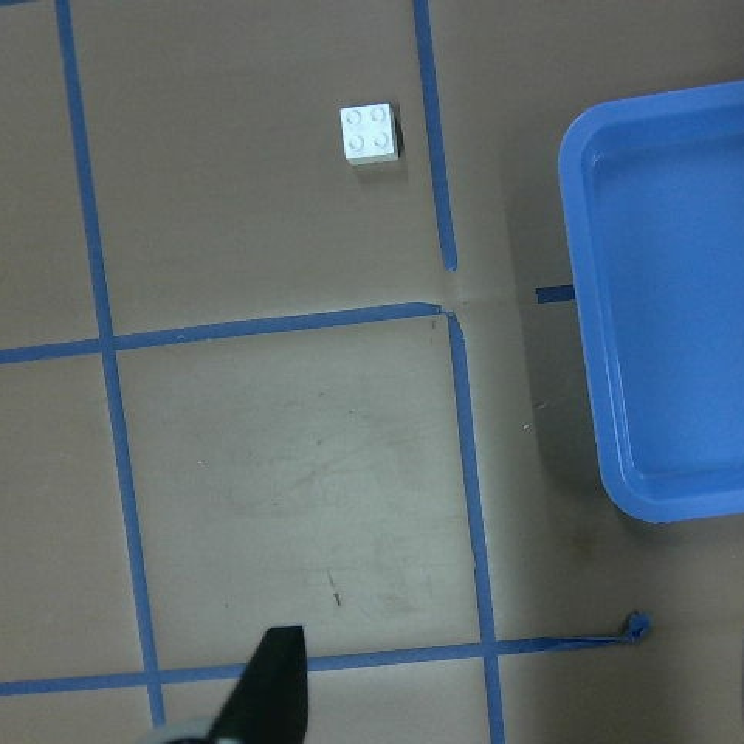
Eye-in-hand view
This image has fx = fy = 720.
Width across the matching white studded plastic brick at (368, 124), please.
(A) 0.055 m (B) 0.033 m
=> (B)
